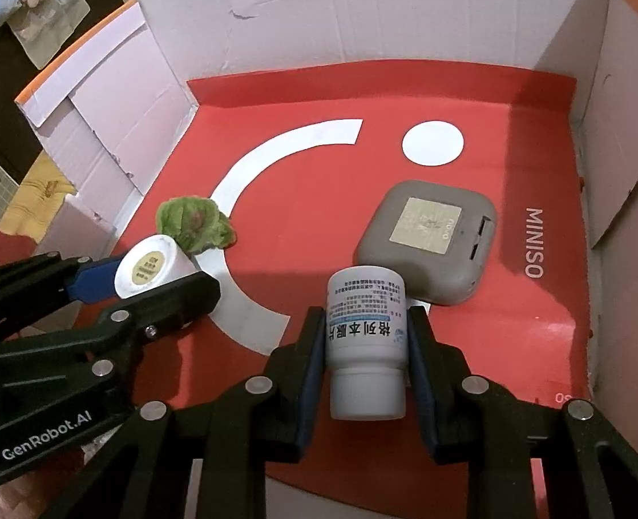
* **sensor-to-point (x=301, y=0) distance:** 6.0 inches
* **range to point (x=451, y=474):** 3.7 inches
* **point (x=108, y=246) depth (from camera):** 8.0 inches
* **point (x=301, y=0) → point (x=237, y=262) length:** 5.6 inches
* **camera depth of point (x=133, y=187):** 8.6 inches
